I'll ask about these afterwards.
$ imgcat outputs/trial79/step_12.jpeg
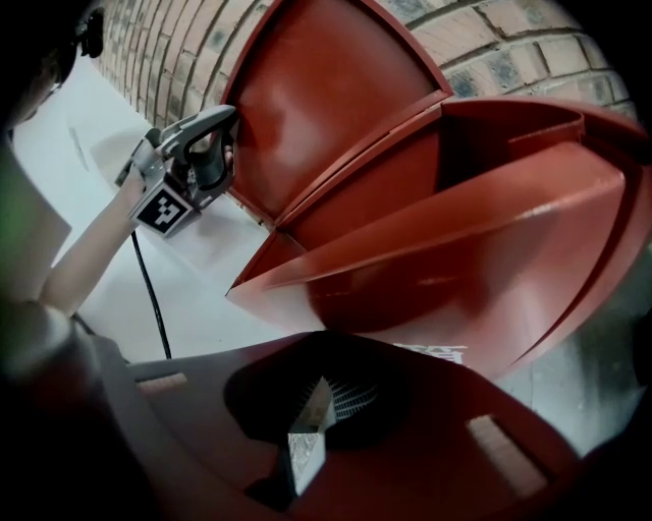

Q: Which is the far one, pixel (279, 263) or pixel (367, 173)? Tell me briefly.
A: pixel (279, 263)
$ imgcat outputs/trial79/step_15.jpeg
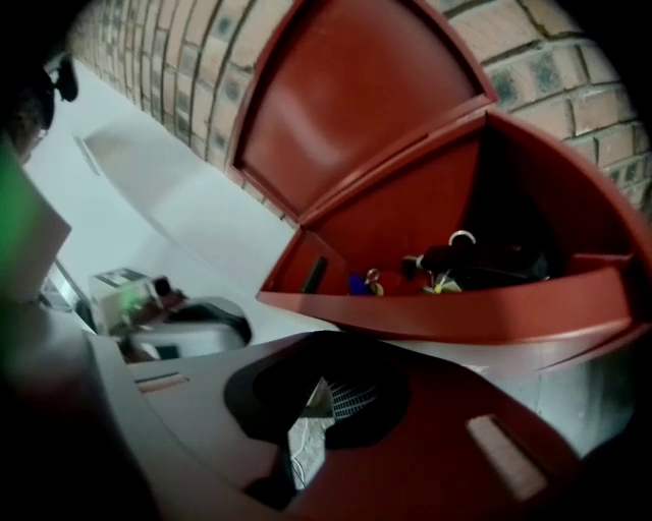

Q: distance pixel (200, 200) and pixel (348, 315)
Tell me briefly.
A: About 35.9 cm, straight-line.
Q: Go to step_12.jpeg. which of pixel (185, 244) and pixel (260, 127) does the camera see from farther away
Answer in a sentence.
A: Pixel (185, 244) is the farther one.
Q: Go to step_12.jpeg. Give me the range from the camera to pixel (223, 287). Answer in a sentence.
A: It's 27.5 cm away.
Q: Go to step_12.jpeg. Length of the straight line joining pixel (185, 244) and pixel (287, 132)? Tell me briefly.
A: Best guess: 27.2 cm.
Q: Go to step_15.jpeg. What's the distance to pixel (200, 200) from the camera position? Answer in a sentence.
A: It's about 25.4 cm away.
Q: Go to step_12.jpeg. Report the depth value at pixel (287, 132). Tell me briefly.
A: Somewhere near 17.3 cm.
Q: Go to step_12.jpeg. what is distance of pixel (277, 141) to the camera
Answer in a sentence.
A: The depth is 18.7 cm.
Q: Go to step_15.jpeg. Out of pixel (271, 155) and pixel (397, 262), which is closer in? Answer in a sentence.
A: Pixel (271, 155) is closer.
